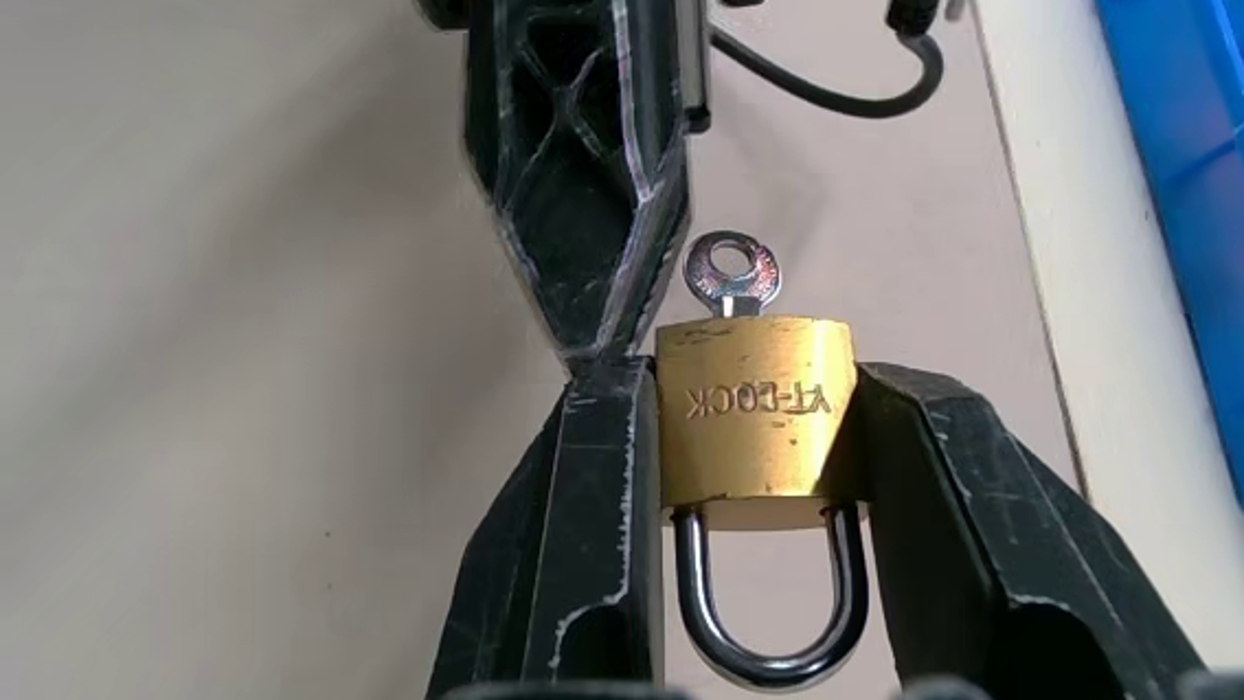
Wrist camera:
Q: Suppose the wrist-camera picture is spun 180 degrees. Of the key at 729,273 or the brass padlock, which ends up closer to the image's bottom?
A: The key
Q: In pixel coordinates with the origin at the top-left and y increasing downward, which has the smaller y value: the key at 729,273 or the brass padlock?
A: The key
